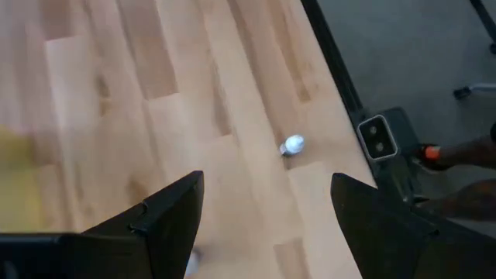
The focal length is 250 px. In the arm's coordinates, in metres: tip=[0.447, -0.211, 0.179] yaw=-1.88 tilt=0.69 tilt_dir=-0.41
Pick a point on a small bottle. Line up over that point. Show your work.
Small bottle: at (291, 146)
Where the gripper would land: (247, 211)
Error right in the image ~ 0.041 m
Error up in the image ~ 0.058 m
Image right, in the arm's axes = (cos(yaw), sin(yaw)) = (cos(-1.88), sin(-1.88)) = (-0.304, -0.953)
Image up, in the arm's axes = (-sin(yaw), cos(yaw)) = (0.953, -0.304)
Move = error right * image right + error up * image up = 0.041 * (-0.304, -0.953) + 0.058 * (0.953, -0.304) = (0.043, -0.057) m
Target = tip + move = (0.447, -0.211) + (0.043, -0.057) = (0.490, -0.268) m
Length of the move = sqrt(0.043**2 + (-0.057)**2) = 0.071 m
Lined up to begin with (within 0.02 m)? 0.071 >= 0.02, so no
